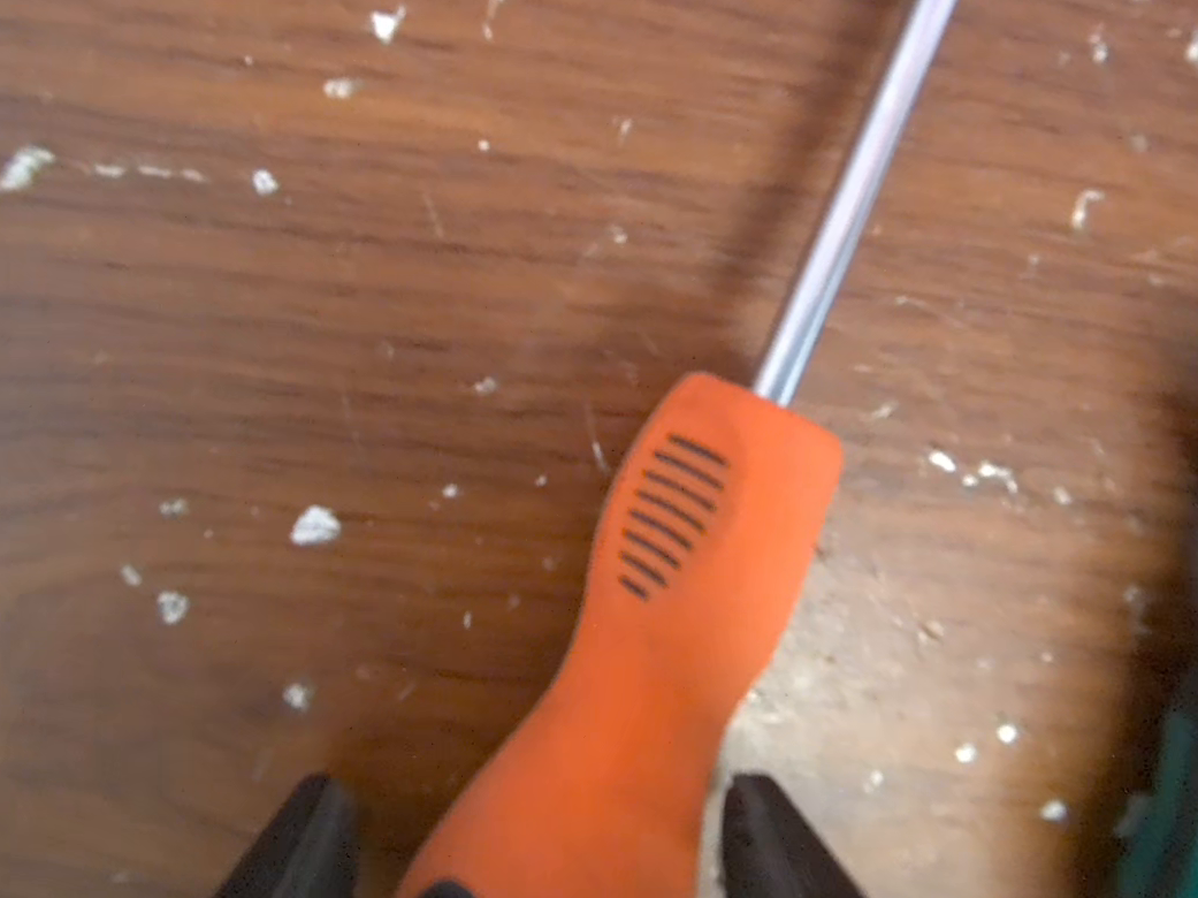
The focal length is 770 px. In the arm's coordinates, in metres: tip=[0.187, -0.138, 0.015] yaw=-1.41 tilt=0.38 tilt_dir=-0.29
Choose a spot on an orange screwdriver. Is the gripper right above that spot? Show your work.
Orange screwdriver: pixel (674, 555)
Spot straight below the gripper: (528, 784)
Offset right in the picture ≈ 0.013 m
Offset up in the picture ≈ 0.031 m
Picture right, in the arm's axes = (cos(yaw), sin(yaw)) = (cos(-1.41), sin(-1.41)) = (0.160, -0.987)
Picture up, in the arm's axes = (-sin(yaw), cos(yaw)) = (0.987, 0.160)
Move = offset right × picture right + offset up × picture up = 0.013 × (0.160, -0.987) + 0.031 × (0.987, 0.160) = (0.033, -0.008) m
Goal = tip + move = (0.187, -0.138) + (0.033, -0.008) = (0.220, -0.146) m
Distance to move = √(0.033² + (-0.008)²) = 0.034 m
Lined up (within 0.02 m)? 0.034 ≥ 0.02, so no
